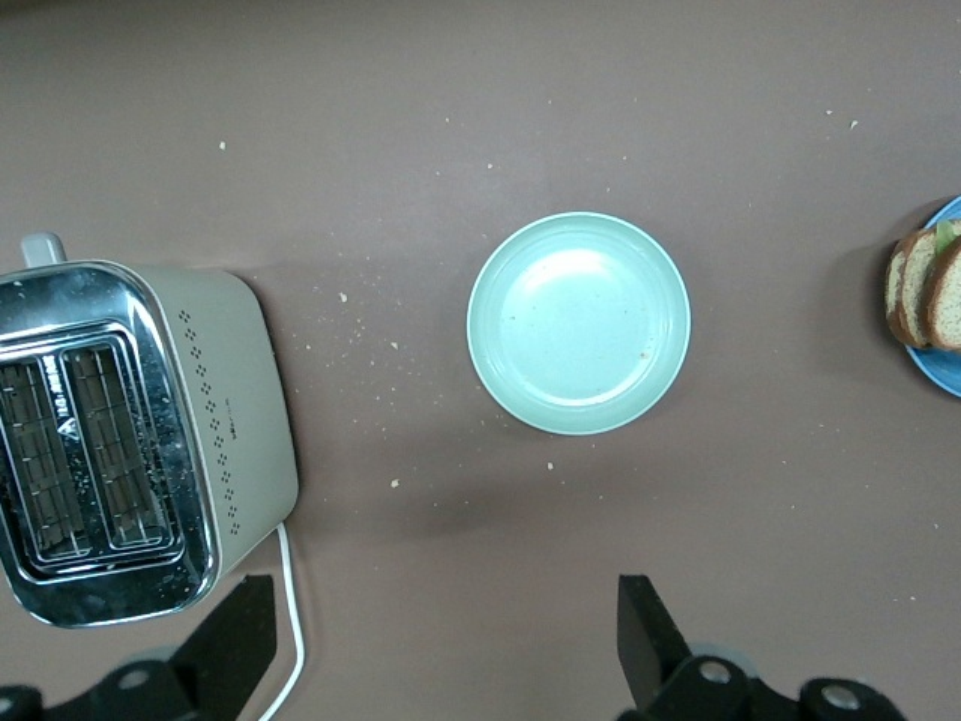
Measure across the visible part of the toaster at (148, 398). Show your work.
Actual size ≈ 24.2 cm
Edges: (148, 268), (148, 616)
Size in the image = 616 − 268 = 348 px
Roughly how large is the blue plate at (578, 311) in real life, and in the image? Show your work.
Actual size ≈ 19.8 cm
Edges: (500, 402), (657, 245)
Size in the image = √((657 − 500)² + (402 − 245)²) = 222 px
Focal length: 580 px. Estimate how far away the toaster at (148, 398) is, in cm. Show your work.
Distance from the camera = focal length × actual size / size in the image = 580 × 24.2 / 348 = 40.3 cm
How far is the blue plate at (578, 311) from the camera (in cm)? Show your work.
Distance from the camera = focal length × actual size / size in the image = 580 × 19.8 / 222 = 51.7 cm
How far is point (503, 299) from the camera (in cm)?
53.9
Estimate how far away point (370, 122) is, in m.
0.53
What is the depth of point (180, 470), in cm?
38.7
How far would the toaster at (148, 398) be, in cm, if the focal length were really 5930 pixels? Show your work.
Distance from the camera = focal length × actual size / size in the image = 5930 × 24.2 / 348 = 412.4 cm
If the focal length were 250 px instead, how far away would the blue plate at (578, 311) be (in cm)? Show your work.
Distance from the camera = focal length × actual size / size in the image = 250 × 19.8 / 222 = 22.3 cm
